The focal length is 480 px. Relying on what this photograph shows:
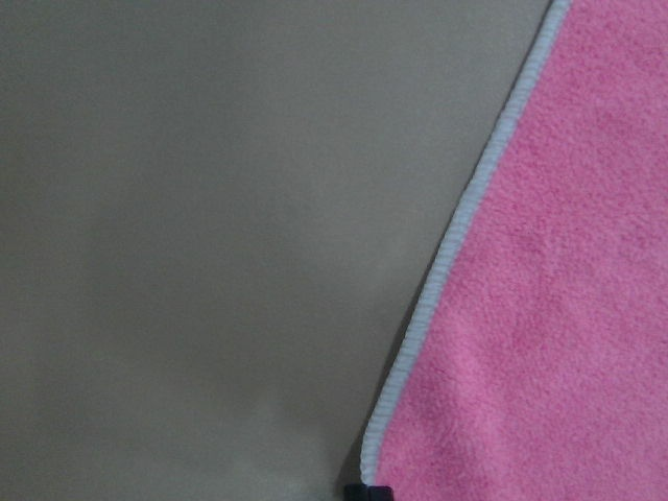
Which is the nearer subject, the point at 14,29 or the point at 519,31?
the point at 14,29

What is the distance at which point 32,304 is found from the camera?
0.15m

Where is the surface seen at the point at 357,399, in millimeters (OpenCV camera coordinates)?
(8, 51, 168)

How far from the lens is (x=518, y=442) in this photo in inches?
6.92

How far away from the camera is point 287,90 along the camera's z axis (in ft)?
0.54

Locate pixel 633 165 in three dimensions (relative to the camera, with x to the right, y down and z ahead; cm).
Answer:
(11.0, -3.2, 17.8)

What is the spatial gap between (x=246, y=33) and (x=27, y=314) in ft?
0.38

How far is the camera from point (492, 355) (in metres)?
0.17

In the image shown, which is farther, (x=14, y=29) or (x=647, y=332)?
(x=647, y=332)

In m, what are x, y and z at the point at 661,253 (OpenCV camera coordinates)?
(0.120, 0.000, 0.177)

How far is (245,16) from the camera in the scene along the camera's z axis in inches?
6.36

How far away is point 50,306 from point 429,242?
127mm

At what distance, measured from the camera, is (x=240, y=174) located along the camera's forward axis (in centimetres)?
16.2

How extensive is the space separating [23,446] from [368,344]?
4.60 inches

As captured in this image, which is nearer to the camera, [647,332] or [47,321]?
[47,321]

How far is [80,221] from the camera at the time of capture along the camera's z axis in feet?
0.51

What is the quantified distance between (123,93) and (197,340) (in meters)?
0.08

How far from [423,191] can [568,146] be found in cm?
5.6

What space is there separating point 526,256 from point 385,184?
5.7cm

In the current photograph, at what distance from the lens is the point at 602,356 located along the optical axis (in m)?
0.17

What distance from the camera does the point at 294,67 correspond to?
0.538 ft
